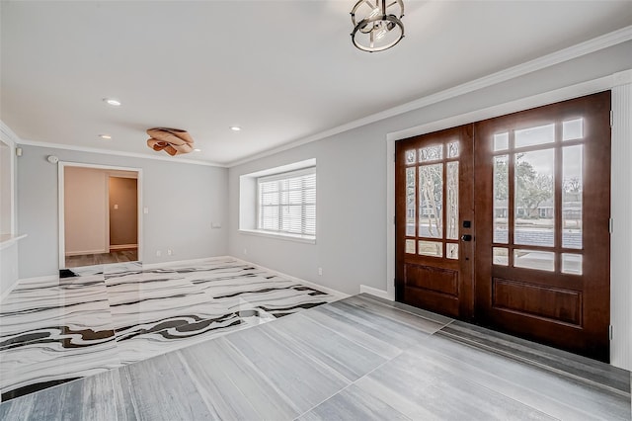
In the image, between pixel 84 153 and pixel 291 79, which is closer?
pixel 291 79

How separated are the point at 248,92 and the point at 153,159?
442 centimetres

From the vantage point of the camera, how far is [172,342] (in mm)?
2703

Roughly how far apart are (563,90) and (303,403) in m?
3.03

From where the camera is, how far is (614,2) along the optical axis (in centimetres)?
170

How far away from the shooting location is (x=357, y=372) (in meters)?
2.02

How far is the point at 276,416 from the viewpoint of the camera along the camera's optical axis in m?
1.60

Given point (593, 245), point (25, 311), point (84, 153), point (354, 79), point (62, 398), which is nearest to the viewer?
point (62, 398)

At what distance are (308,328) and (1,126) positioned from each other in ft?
16.6

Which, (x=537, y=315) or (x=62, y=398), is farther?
(x=537, y=315)

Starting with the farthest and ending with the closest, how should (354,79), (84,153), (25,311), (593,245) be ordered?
(84,153) → (25,311) → (354,79) → (593,245)

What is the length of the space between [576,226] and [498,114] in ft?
3.80

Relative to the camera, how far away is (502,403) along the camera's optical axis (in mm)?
1667

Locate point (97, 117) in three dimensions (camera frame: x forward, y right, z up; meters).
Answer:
(3.70, -2.90, 1.24)

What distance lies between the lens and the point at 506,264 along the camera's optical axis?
2578mm

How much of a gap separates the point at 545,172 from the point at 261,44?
8.31 feet

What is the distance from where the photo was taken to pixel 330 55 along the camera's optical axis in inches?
89.9

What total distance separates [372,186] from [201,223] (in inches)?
194

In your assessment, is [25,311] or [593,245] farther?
[25,311]

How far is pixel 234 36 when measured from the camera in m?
2.01

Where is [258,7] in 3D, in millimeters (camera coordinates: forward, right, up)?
(1721, -356, 1252)

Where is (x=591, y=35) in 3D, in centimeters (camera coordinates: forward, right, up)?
(202, 199, 127)

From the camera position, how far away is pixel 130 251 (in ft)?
27.5
